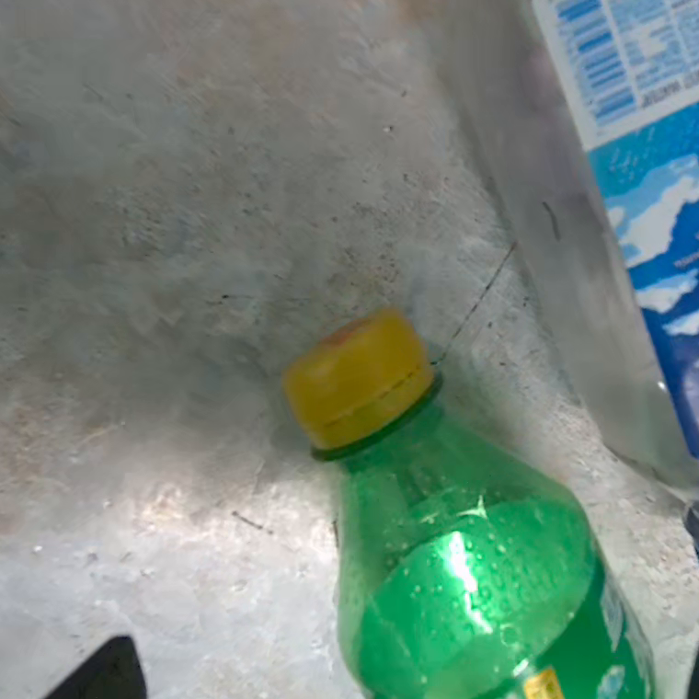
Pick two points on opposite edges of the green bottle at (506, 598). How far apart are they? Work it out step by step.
True size ≈ 5.4 cm
Opposite edges: (353, 674), (600, 552)
Size in pixels = √((600 - 353)² + (674 - 552)²) = 275 px
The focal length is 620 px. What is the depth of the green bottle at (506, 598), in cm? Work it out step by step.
Distance from the camera = focal length · true size / size in pixels = 620 · 5.4 / 275 = 12.2 cm
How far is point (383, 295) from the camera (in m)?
0.164
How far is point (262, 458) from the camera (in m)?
0.163
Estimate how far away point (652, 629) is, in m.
0.186
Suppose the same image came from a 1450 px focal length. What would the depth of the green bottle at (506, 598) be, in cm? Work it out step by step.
Distance from the camera = focal length · true size / size in pixels = 1450 · 5.4 / 275 = 28.5 cm
